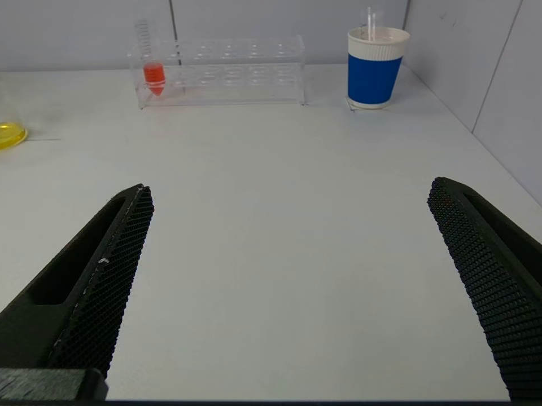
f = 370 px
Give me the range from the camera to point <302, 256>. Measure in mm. 295 mm.
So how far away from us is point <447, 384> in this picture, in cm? 21.2 cm.
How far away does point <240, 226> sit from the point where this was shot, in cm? 32.2 cm.
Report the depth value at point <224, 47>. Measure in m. 0.654 m.
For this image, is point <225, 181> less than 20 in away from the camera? Yes.
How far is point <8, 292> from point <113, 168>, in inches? 6.6 in.
